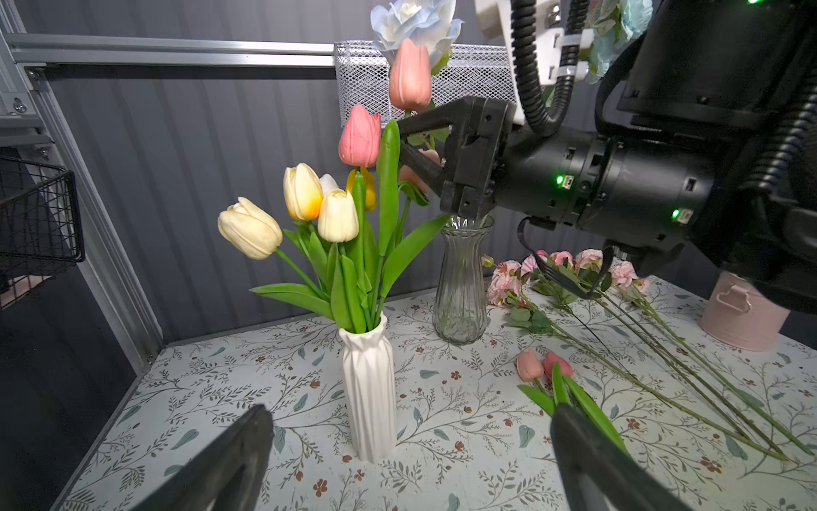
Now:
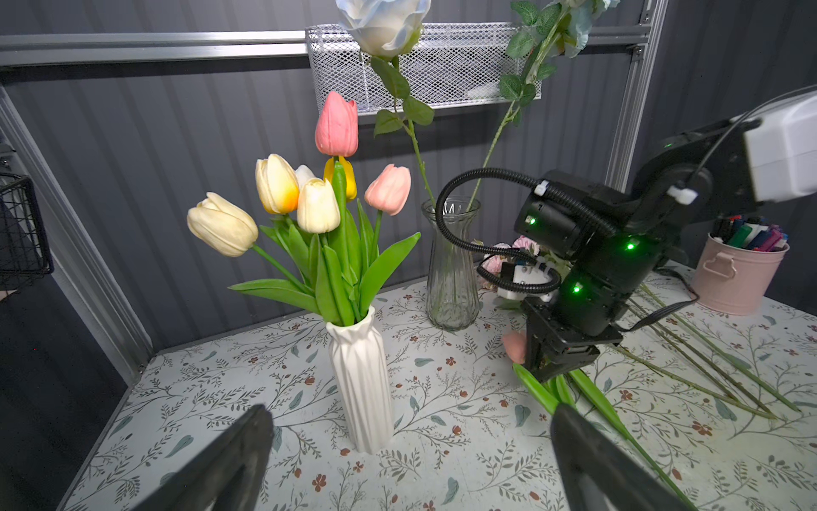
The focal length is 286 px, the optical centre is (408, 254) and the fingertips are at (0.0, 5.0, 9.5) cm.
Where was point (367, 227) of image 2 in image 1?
[383, 238]
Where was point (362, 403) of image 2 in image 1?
[368, 411]
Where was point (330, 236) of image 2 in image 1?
[348, 246]
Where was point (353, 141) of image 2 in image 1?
[374, 153]
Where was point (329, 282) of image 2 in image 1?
[345, 290]
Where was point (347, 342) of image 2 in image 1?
[358, 349]
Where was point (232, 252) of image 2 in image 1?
[258, 255]
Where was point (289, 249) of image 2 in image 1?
[310, 254]
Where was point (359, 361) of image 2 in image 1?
[369, 369]
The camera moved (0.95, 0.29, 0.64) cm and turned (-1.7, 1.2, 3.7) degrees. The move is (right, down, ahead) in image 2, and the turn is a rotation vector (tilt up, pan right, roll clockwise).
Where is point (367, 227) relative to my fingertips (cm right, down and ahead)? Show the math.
Same point in image 1: (383, 238)
Lens distortion: small
Without the rotation = (383, 238) rotated by (1.7, -1.2, -3.7) degrees = (376, 231)
Disparity in x = 376 - 367 = 9 px, too small to triangulate
Estimated depth ≈ 28.5 cm
Right of the camera ≈ -4.1 cm
Down from the camera ≈ -2.5 cm
From the fingertips = (right, down, depth) - fingertips = (-4.1, -2.5, 28.5) - (0.0, 5.0, 9.5) = (-4.1, -7.5, 19.0) cm
Between the fingers? no
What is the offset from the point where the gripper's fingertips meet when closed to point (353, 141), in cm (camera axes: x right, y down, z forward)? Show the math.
Same point in image 1: (374, 153)
Lens distortion: small
Without the rotation = (374, 153) rotated by (1.7, -1.2, -3.7) degrees = (361, 146)
Disparity in x = 361 - 353 = 8 px, too small to triangulate
Estimated depth ≈ 24.0 cm
Right of the camera ≈ -4.6 cm
Down from the camera ≈ -8.9 cm
From the fingertips = (right, down, depth) - fingertips = (-4.6, -8.9, 24.0) - (0.0, 5.0, 9.5) = (-4.6, -13.9, 14.5) cm
Between the fingers? no
